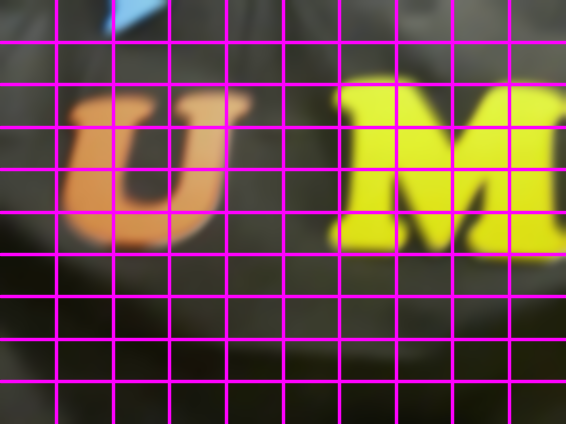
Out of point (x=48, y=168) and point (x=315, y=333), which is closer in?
point (x=315, y=333)
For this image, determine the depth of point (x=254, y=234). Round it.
64 centimeters
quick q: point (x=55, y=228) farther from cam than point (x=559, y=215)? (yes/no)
yes
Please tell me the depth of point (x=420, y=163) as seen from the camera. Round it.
62 centimeters
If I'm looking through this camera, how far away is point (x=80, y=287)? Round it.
66 centimeters
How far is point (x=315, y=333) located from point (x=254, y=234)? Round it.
18 centimeters
